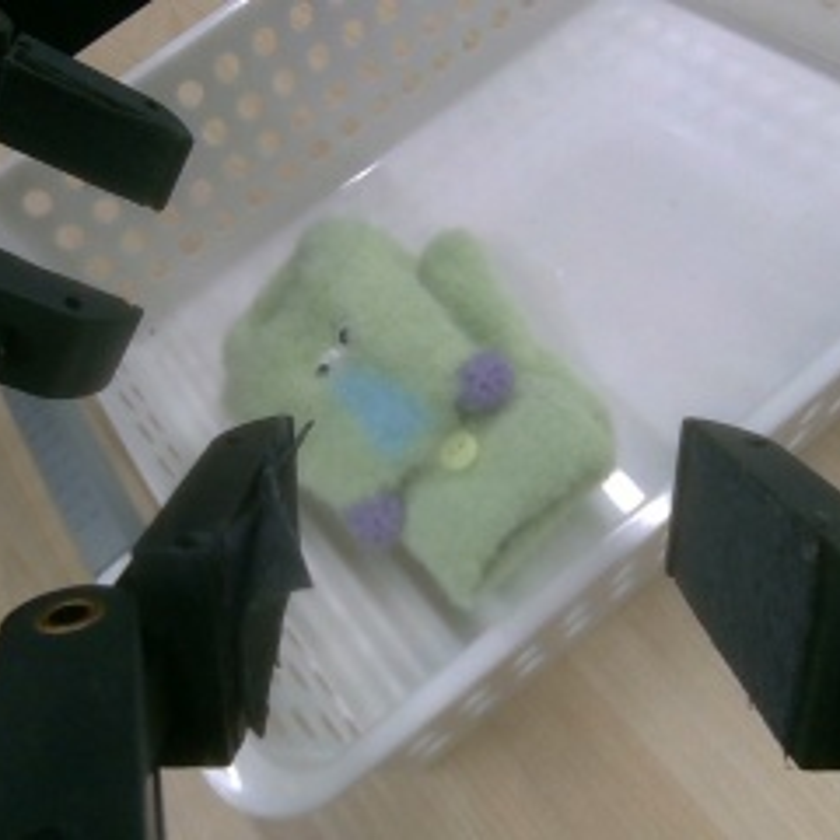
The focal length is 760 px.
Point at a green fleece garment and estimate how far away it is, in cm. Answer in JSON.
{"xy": [383, 348], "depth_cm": 19.8}
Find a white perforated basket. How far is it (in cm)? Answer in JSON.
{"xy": [747, 176], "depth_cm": 25.5}
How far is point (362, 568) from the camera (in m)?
0.227
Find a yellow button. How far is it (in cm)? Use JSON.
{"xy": [460, 446], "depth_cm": 19.9}
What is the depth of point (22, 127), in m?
0.170
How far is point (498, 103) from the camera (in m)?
0.300
